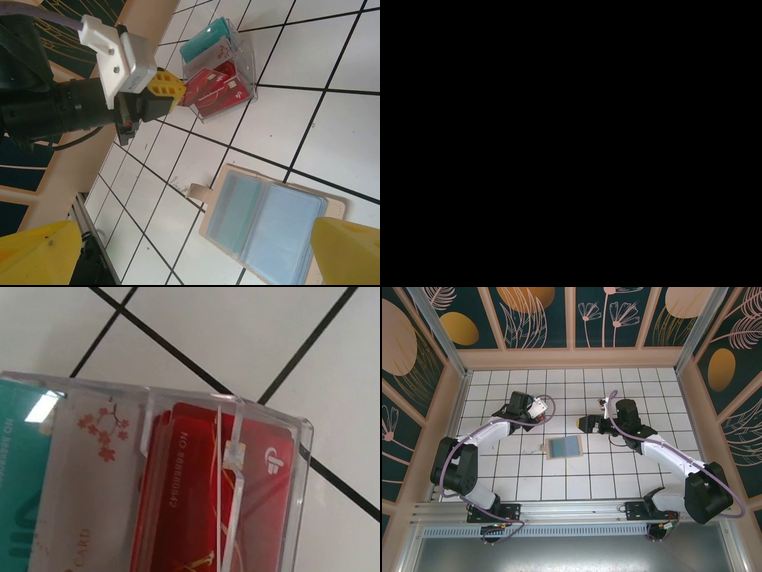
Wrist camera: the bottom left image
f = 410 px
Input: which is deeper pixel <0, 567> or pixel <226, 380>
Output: pixel <226, 380>
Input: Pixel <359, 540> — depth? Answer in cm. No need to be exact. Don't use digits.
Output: sixteen centimetres
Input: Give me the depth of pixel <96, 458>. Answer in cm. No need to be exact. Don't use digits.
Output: fifteen centimetres
